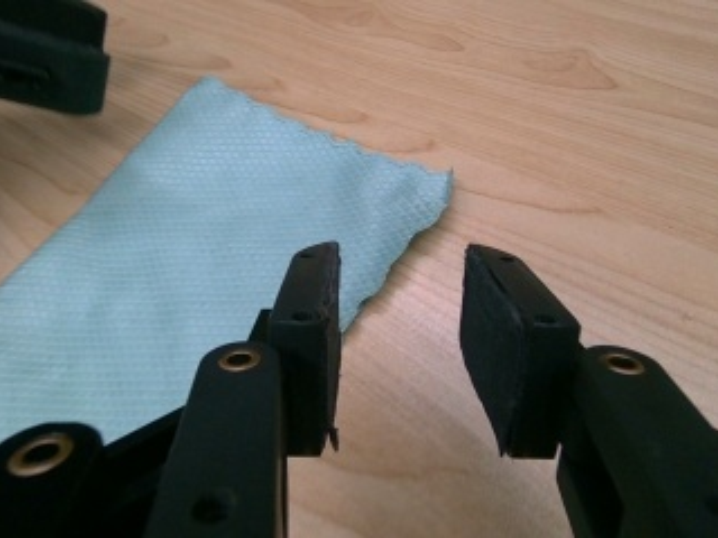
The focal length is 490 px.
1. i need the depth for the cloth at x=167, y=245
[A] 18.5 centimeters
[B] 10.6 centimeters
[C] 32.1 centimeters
[A] 18.5 centimeters
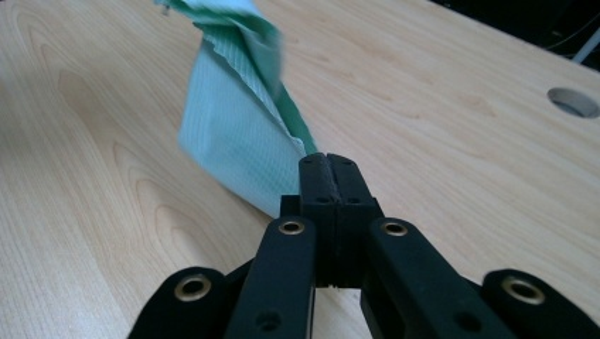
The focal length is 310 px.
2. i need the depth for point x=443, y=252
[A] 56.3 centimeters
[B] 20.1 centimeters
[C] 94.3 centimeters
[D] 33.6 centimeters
[B] 20.1 centimeters
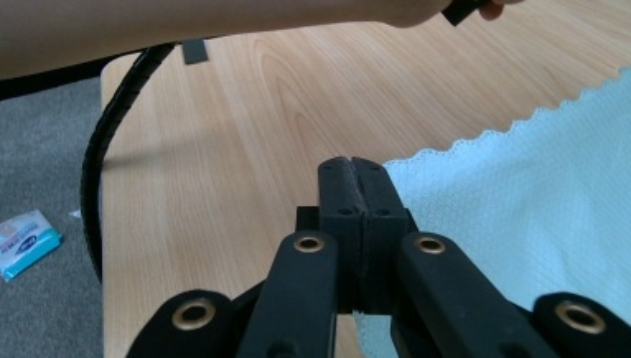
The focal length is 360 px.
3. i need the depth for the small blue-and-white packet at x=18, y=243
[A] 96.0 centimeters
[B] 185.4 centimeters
[A] 96.0 centimeters
